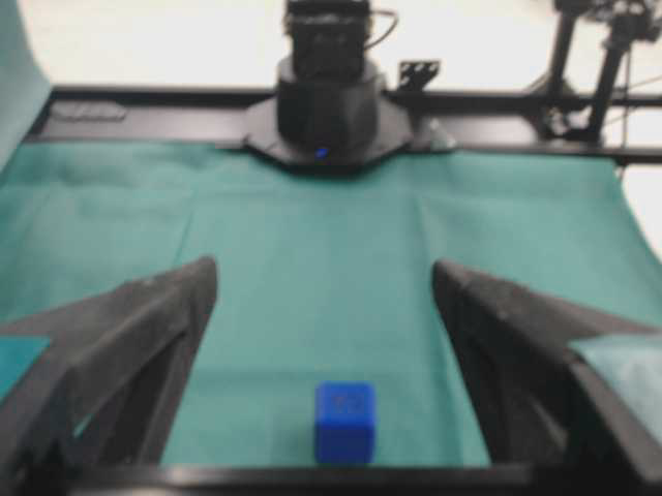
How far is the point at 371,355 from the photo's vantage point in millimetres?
523

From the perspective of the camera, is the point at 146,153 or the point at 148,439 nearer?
the point at 148,439

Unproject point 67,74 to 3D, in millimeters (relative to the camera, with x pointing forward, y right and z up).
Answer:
(2778, -1066, 718)

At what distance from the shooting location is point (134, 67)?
2.849 meters

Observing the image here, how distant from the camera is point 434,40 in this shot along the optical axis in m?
2.898

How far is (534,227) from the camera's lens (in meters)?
0.669

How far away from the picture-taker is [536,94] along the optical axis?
905 millimetres

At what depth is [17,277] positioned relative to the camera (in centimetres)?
59.1

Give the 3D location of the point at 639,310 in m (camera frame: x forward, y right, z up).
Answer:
(0.569, 0.277, -0.057)

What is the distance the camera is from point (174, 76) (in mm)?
2752

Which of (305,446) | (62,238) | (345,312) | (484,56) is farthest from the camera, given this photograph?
(484,56)

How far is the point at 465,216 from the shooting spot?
683mm

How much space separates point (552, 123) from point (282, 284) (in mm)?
472

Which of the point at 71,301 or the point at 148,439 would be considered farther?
the point at 71,301

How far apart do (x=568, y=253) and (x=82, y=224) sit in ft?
1.577

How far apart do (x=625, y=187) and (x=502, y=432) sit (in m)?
0.689

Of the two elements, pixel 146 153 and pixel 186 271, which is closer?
pixel 186 271

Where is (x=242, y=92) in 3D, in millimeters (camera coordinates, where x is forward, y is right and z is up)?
(904, -106, 209)

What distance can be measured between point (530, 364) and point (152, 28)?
3438mm

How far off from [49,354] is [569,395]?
0.076 meters

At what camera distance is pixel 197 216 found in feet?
2.216

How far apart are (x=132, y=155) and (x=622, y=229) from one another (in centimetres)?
54.0

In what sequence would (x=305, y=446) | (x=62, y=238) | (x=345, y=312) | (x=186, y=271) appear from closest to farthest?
1. (x=186, y=271)
2. (x=305, y=446)
3. (x=345, y=312)
4. (x=62, y=238)
